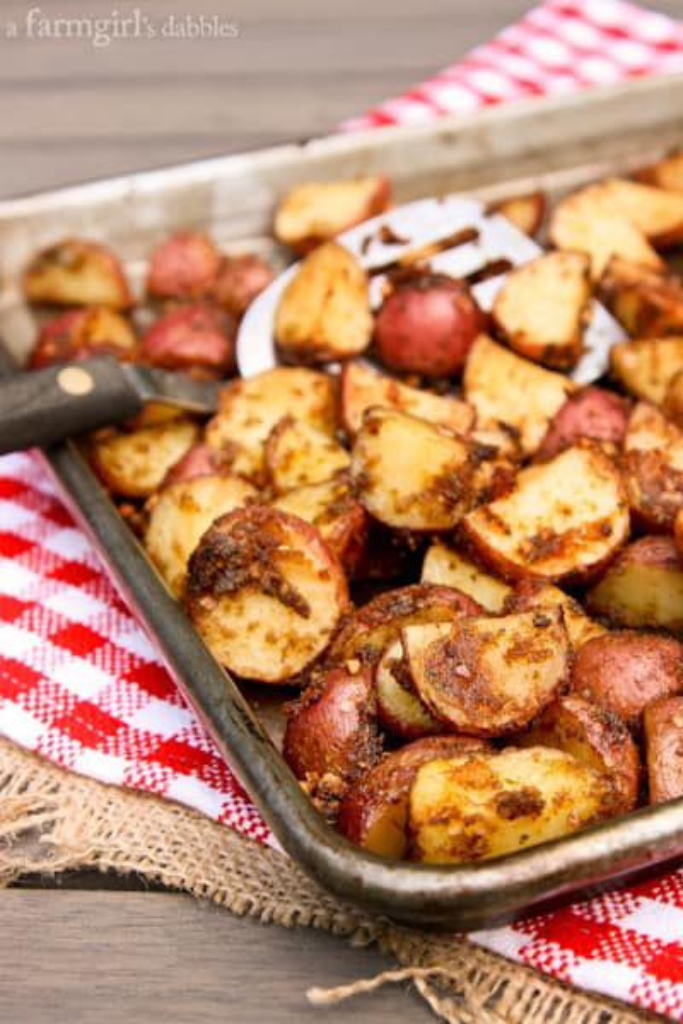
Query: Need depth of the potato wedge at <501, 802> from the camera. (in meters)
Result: 0.495
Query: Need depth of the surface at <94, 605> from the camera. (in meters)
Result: 0.645
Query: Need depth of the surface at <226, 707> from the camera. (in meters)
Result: 0.523
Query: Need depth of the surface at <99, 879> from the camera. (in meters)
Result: 0.553
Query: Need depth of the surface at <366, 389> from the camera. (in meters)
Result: 0.659
